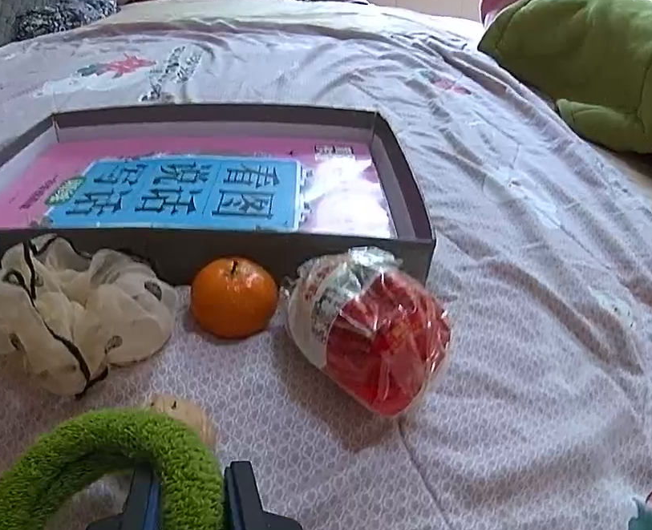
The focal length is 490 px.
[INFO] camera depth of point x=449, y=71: 70 cm.
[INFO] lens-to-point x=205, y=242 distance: 23 cm.
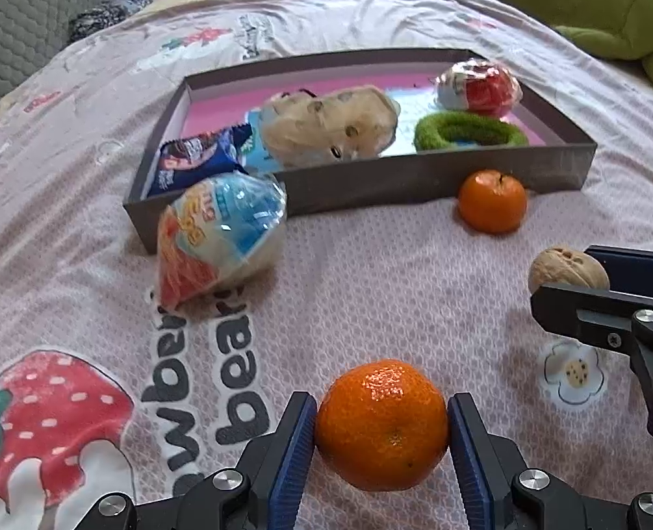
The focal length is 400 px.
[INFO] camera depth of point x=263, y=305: 18 cm.
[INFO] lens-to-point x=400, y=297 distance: 18 cm.
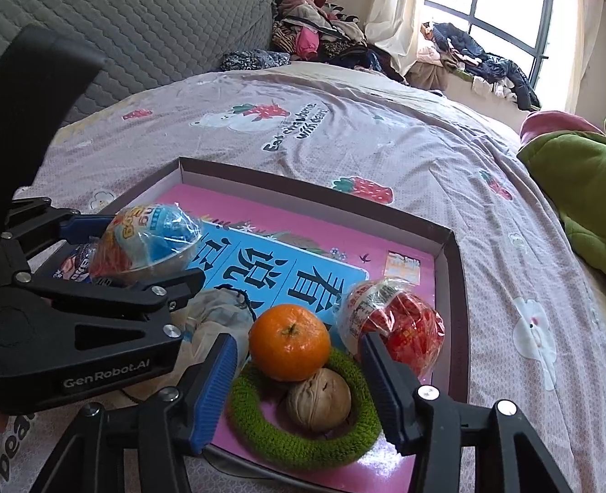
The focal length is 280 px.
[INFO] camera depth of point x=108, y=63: 55 cm.
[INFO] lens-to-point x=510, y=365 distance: 16 cm.
